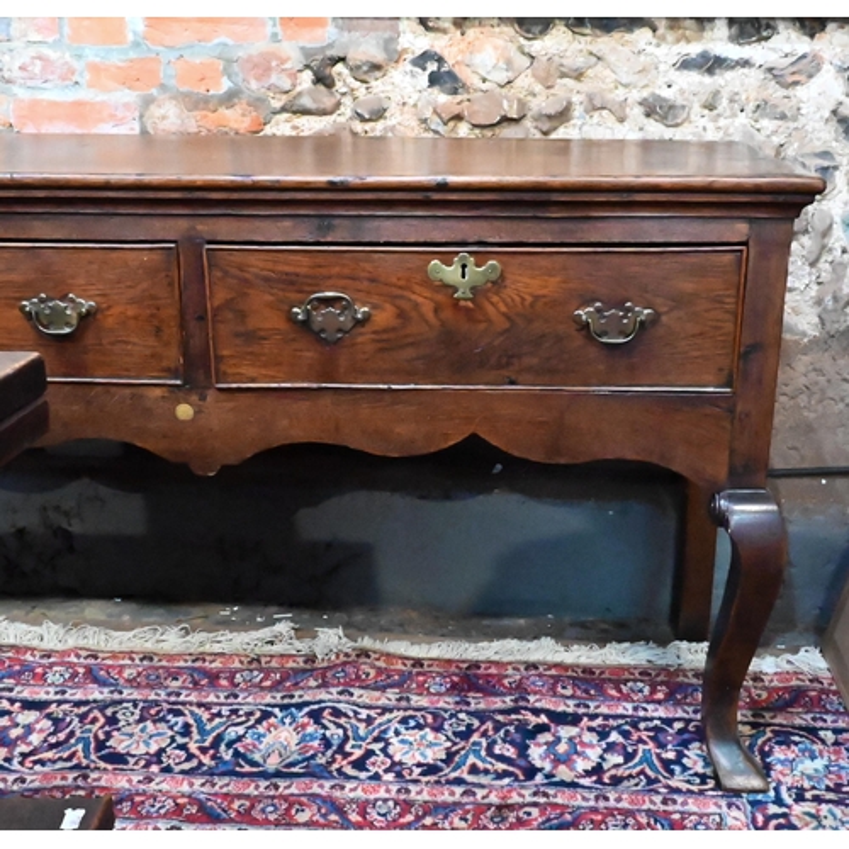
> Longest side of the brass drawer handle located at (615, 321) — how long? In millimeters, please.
98 mm
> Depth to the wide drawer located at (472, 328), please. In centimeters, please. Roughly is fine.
182 cm
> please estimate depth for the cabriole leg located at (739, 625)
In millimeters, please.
1963 mm
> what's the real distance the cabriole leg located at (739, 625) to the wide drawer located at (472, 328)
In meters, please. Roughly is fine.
0.55 m
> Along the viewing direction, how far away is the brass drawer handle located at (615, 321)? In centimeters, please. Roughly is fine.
181 cm
